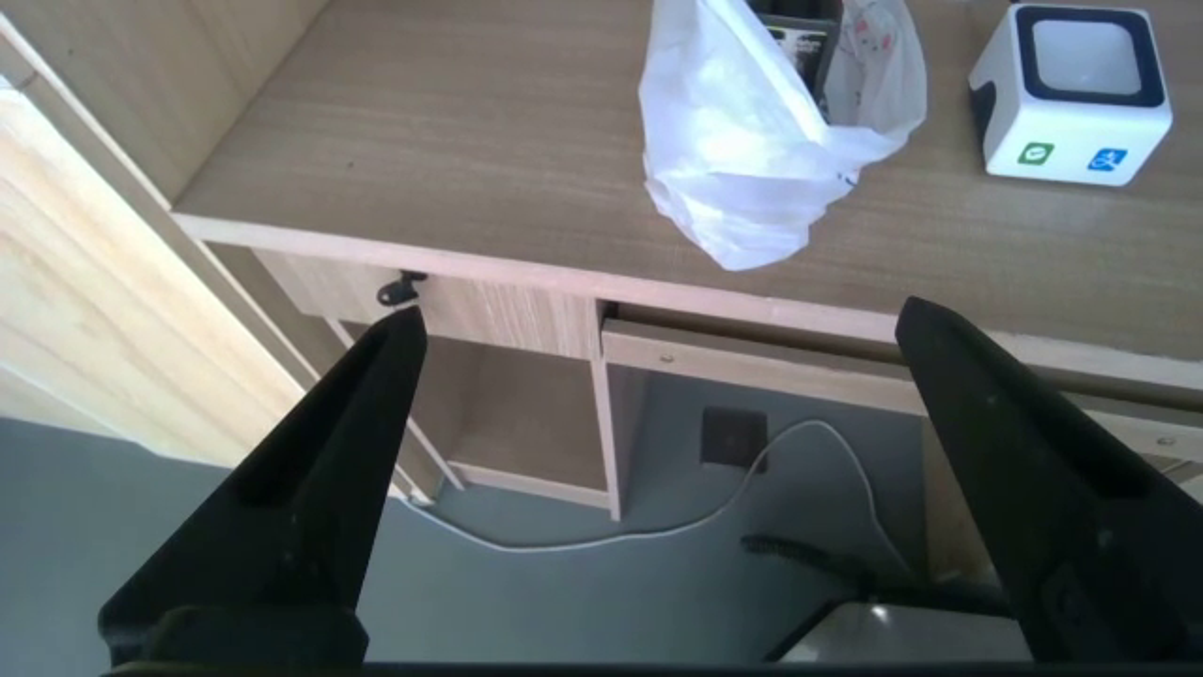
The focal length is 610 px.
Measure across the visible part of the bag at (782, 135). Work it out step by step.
Physical size ≈ 16.6 cm
Opposite edges: (645, 135), (908, 135)
Size in the image = 908 - 645 = 263 px
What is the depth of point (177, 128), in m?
0.460
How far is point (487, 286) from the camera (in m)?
0.486
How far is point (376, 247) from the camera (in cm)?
44.4
